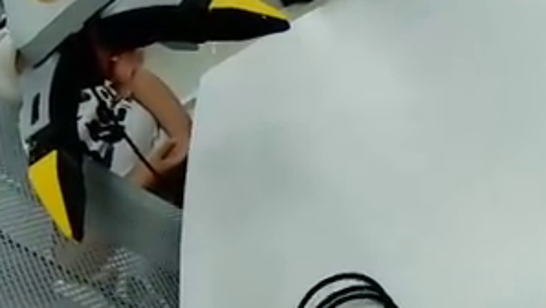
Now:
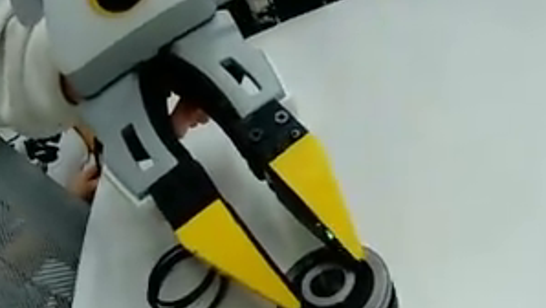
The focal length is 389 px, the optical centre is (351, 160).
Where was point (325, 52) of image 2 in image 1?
[442, 15]
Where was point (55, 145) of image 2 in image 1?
[119, 123]
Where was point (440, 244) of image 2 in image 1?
out of view
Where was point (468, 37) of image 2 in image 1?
out of view
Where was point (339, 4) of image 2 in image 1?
out of view
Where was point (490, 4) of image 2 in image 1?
out of view
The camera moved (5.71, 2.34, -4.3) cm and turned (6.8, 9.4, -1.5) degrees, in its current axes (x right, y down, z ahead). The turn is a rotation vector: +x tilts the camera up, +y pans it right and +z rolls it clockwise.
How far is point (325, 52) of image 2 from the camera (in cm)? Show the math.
In image 1: (442, 15)
Lens distortion: too large to triangulate
Estimated depth ≈ 39.3 cm
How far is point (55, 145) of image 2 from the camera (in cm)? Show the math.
In image 1: (119, 123)
Lens distortion: too large to triangulate
Estimated depth ≈ 63.9 cm
